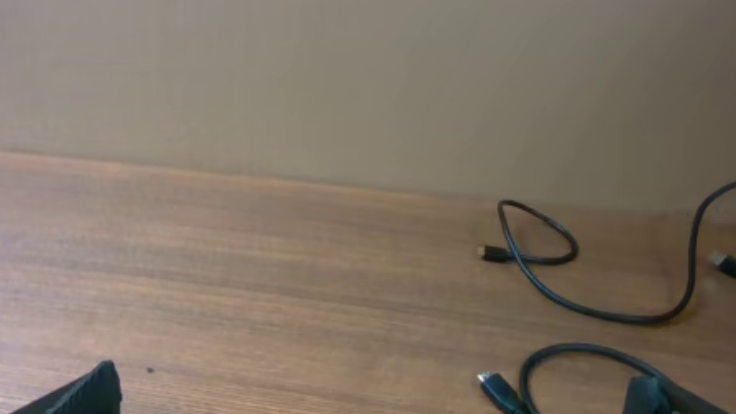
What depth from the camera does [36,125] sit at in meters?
0.671

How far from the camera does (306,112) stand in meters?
0.615

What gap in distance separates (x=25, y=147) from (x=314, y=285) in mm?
479

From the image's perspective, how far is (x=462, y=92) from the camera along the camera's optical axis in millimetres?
579

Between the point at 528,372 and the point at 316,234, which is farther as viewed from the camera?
the point at 316,234

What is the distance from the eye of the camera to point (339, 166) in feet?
2.091

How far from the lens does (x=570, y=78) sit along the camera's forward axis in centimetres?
55.6

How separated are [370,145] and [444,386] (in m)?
0.332

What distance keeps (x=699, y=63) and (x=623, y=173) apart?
0.134 metres

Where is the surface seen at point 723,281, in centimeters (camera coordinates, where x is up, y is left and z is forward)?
(-7.0, -33.1, 48.5)

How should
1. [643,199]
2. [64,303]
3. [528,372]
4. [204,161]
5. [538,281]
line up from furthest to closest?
[204,161]
[643,199]
[538,281]
[64,303]
[528,372]

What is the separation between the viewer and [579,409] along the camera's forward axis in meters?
0.340

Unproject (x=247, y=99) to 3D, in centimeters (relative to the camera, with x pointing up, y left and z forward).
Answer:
(12.4, 13.9, 61.8)

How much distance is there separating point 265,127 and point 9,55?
12.54 inches

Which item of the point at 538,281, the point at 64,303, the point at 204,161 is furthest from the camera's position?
the point at 204,161

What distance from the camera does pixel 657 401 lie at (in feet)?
0.285

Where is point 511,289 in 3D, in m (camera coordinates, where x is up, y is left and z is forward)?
(-0.072, -0.125, 0.459)

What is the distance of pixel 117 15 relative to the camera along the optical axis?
23.49 inches

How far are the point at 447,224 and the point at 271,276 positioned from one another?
7.94 inches

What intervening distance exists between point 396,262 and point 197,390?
213 millimetres

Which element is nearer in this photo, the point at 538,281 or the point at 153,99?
the point at 538,281

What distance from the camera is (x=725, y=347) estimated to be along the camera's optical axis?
1.315ft

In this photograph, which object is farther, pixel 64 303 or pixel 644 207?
pixel 644 207
